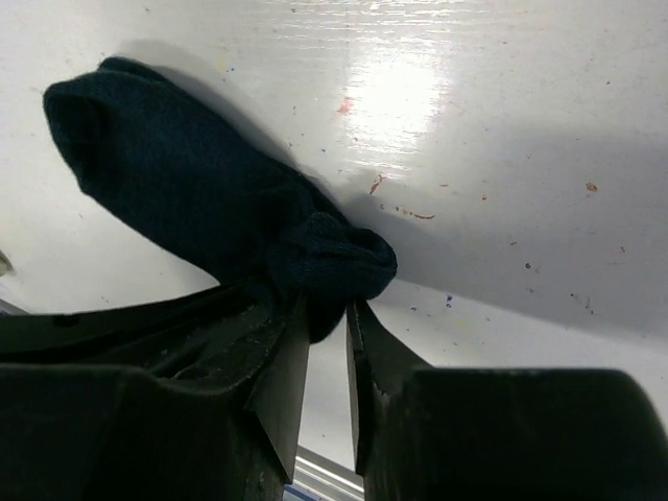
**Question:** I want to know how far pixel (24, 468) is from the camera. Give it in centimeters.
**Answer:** 3.0

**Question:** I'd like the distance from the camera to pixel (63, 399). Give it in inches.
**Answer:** 1.3

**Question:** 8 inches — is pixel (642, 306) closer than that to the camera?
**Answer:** Yep

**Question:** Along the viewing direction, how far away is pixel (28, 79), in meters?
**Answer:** 0.192

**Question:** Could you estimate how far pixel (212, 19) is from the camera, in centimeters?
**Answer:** 13.1

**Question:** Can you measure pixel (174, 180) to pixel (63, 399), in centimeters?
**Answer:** 14.8

